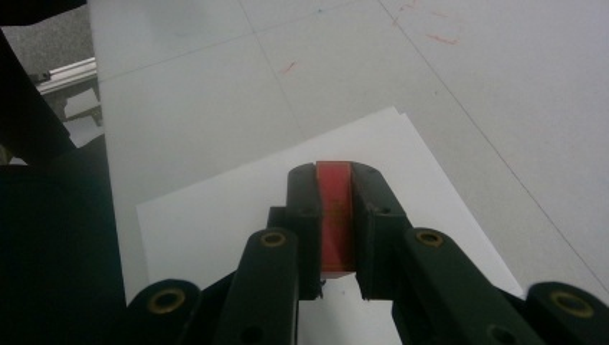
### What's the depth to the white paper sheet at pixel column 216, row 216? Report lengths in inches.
6.1

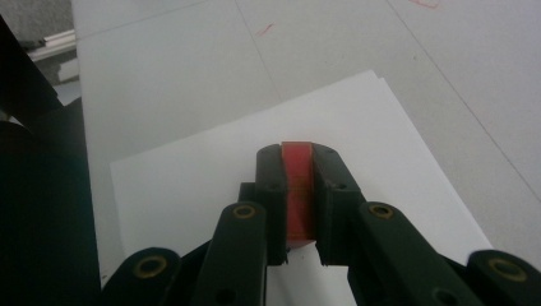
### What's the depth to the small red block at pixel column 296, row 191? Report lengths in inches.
3.7

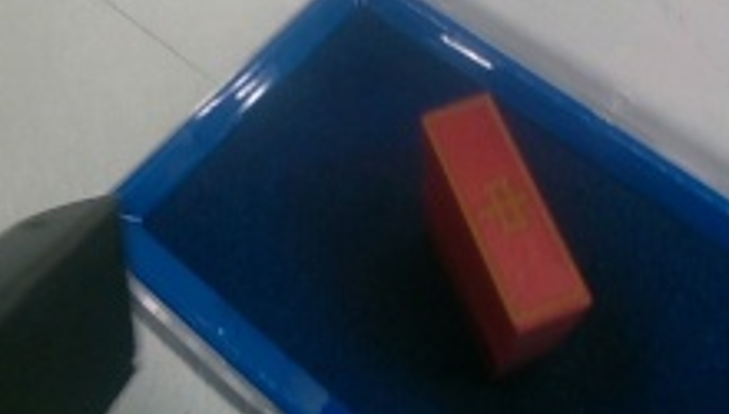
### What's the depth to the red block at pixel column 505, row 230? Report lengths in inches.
3.7

